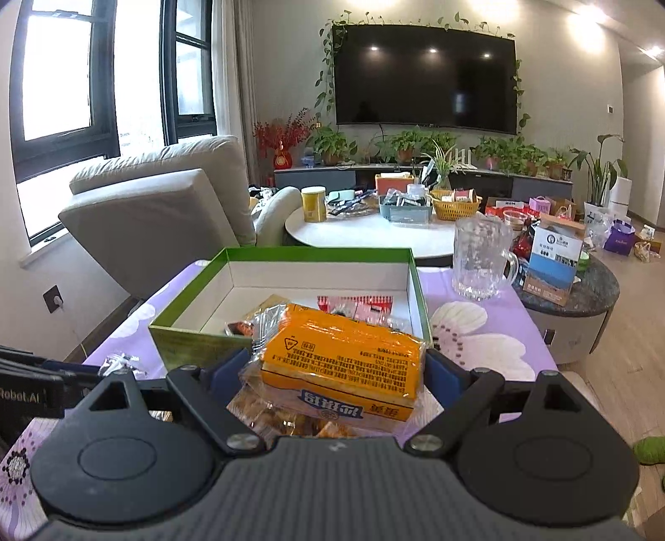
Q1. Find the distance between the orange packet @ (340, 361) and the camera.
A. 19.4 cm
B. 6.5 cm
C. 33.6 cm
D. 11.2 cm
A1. D

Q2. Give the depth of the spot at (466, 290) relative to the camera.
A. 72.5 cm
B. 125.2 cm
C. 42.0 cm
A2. C

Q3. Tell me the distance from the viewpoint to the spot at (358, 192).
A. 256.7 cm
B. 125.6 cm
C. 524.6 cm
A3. B

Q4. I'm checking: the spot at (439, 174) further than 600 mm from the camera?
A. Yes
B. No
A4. A

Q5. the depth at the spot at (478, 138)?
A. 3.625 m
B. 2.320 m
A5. B

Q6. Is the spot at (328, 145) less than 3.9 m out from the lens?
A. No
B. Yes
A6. B

